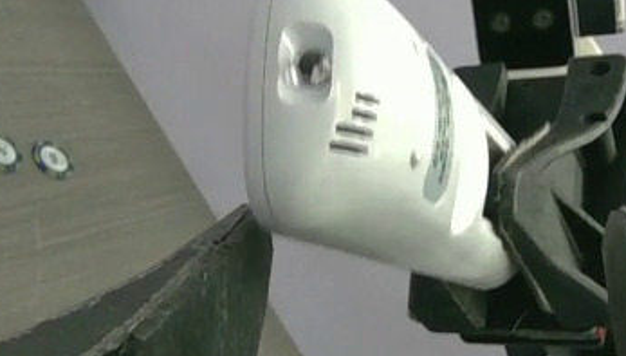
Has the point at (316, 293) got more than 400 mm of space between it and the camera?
yes
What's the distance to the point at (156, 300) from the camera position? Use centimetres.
Depth: 10.3 cm.
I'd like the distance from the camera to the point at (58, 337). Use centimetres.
I'd estimate 9.3 cm.
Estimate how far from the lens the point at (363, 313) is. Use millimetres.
887 mm from the camera.
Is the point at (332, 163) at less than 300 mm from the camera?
yes
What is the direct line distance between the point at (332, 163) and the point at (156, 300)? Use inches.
I'd say 1.2 in.
